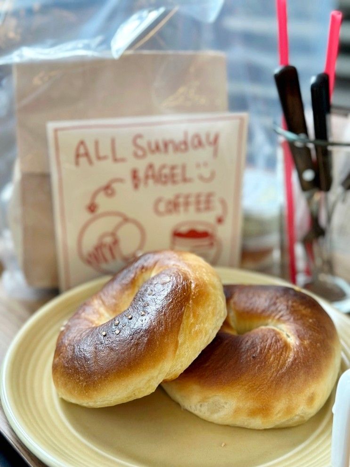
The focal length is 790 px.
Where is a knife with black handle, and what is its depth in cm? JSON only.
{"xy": [296, 124], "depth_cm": 58.3}
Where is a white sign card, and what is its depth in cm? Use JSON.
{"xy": [146, 189], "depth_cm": 63.2}
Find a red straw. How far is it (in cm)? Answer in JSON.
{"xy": [333, 47], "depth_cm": 56.5}
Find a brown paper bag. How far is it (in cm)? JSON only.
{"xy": [93, 102], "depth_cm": 60.9}
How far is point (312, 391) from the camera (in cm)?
50.3
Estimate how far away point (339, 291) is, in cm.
65.8
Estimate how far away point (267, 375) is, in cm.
50.2
